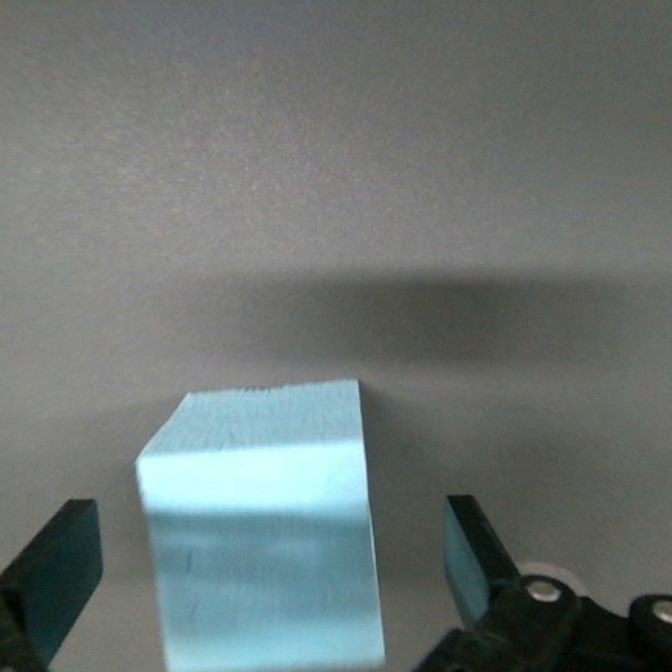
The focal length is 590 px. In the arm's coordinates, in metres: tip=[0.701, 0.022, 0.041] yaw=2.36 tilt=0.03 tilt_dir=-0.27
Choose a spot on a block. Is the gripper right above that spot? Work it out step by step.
Block: at (261, 544)
Going straight down, the gripper lands at: (274, 535)
Gap right in the picture ~ -0.002 m
Gap up in the picture ~ 0.006 m
Picture right, in the arm's axes = (cos(yaw), sin(yaw)) = (cos(2.36), sin(2.36)) = (-0.710, 0.704)
Picture up, in the arm's axes = (-sin(yaw), cos(yaw)) = (-0.704, -0.710)
Move = gap right * picture right + gap up * picture up = -0.002 * (-0.710, 0.704) + 0.006 * (-0.704, -0.710) = (-0.003, -0.006) m
Goal = tip + move = (0.701, 0.022) + (-0.003, -0.006) = (0.698, 0.016) m
Distance to move = sqrt((-0.003)**2 + (-0.006)**2) = 0.007 m
Lined up (within 0.02 m)? 0.007 < 0.02, so yes
